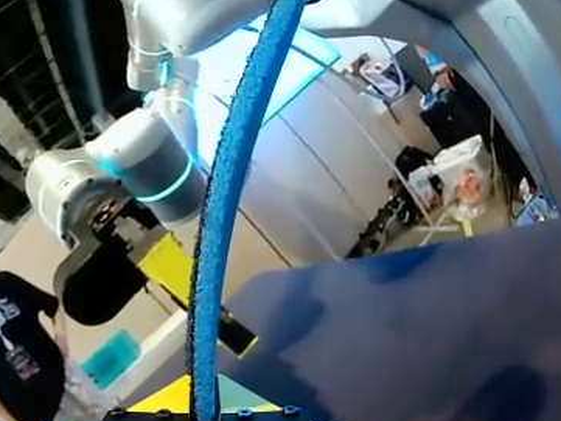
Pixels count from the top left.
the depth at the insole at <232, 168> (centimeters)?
6.9
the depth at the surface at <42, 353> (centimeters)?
87.5
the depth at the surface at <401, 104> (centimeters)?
261.3
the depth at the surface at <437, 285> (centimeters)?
33.0
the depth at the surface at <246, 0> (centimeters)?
33.7
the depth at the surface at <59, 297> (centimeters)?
21.2
